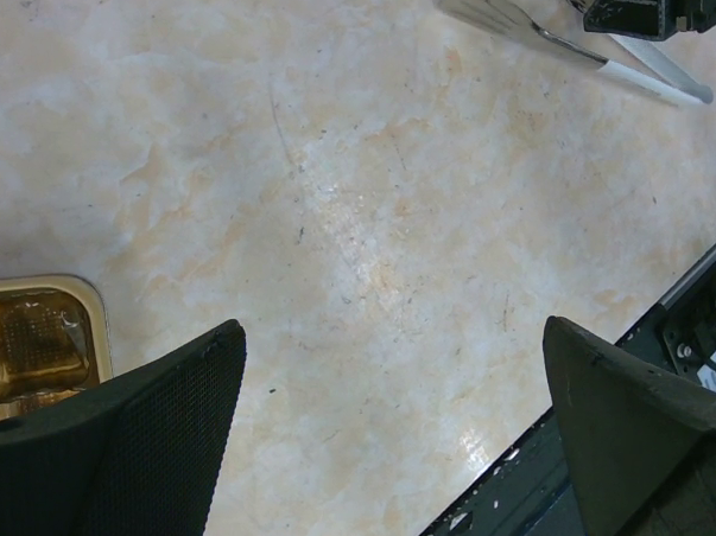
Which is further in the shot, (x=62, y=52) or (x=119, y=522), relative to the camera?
(x=62, y=52)

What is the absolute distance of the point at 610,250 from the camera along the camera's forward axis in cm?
43.1

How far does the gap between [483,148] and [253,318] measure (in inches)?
8.02

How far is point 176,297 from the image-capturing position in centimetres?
29.4

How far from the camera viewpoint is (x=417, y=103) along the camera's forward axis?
0.348 metres

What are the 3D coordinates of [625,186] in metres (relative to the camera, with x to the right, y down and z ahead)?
(0.235, -0.072, 0.434)

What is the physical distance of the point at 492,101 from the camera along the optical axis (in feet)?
1.223

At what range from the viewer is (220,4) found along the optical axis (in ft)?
0.964

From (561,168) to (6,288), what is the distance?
1.212 feet

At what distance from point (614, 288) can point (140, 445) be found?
434 mm

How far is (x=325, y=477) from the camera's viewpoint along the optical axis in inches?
13.21

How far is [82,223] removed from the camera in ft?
0.897

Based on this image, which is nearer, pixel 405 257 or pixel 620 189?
pixel 405 257

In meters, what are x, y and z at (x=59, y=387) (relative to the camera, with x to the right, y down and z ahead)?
(-0.146, 0.059, 0.261)

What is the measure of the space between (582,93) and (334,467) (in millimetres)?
348

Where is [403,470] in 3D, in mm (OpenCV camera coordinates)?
(32, 142, 359)

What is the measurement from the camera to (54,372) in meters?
0.258

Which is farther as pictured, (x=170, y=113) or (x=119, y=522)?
(x=170, y=113)

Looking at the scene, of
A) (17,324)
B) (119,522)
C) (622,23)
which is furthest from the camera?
(622,23)

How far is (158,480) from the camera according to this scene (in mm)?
97

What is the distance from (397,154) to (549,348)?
22.6 cm

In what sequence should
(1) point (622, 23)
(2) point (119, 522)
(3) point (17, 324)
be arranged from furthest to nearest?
(1) point (622, 23)
(3) point (17, 324)
(2) point (119, 522)

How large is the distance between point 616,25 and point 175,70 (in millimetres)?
311
